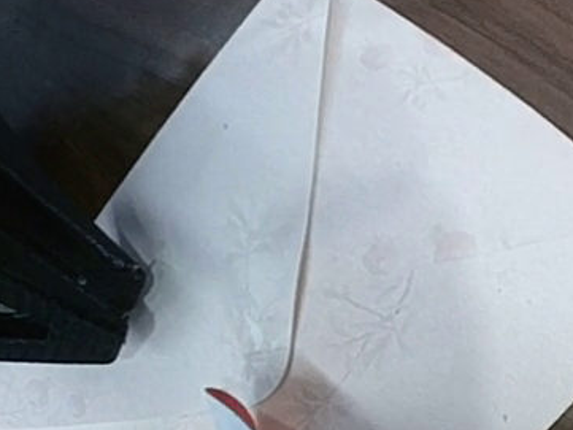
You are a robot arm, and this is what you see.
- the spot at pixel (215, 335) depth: 0.119 metres
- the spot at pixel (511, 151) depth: 0.105 metres
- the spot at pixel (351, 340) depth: 0.110 metres
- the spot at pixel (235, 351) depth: 0.117 metres
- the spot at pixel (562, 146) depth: 0.102 metres
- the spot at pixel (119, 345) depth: 0.110 metres
